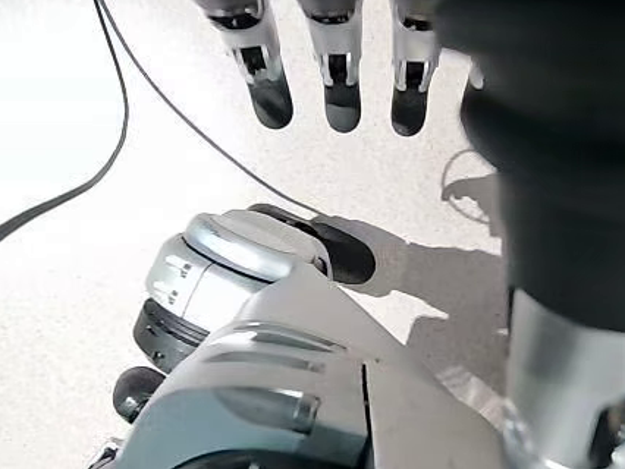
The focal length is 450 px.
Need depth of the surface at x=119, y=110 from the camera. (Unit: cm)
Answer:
About 64.9 centimeters.
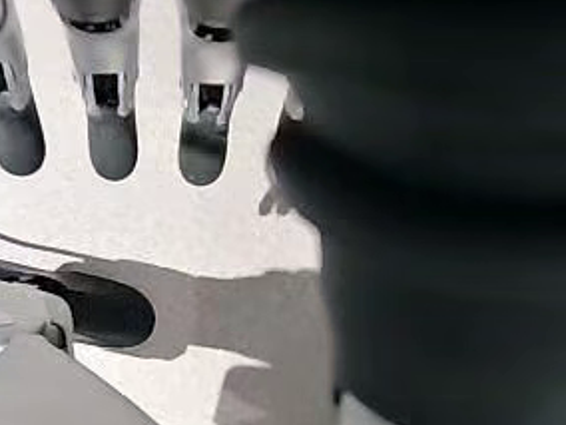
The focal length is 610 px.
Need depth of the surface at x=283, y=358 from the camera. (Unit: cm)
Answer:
About 72.1 centimeters.
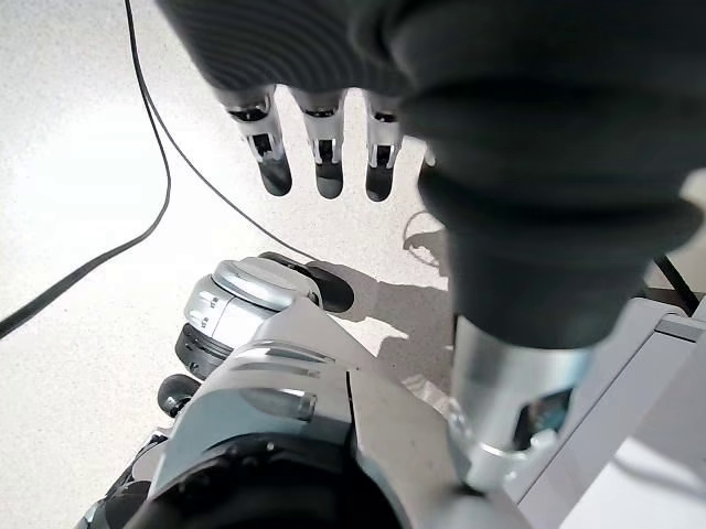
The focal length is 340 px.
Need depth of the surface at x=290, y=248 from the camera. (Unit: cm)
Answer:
About 68.0 centimeters.
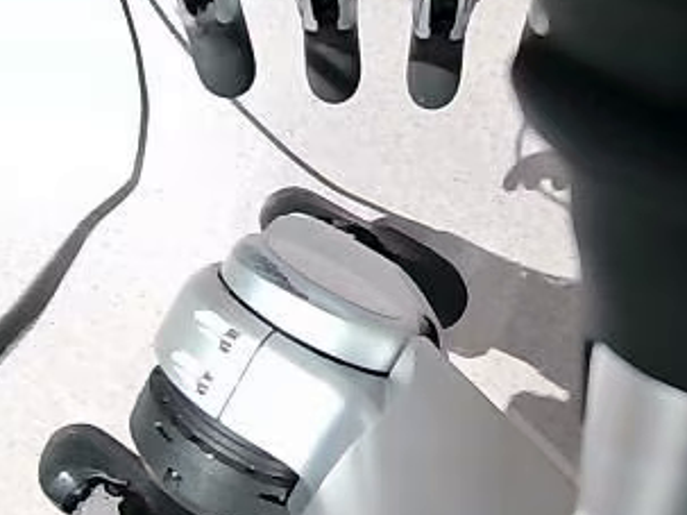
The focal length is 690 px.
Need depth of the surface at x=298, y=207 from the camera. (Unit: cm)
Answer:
About 64.2 centimeters.
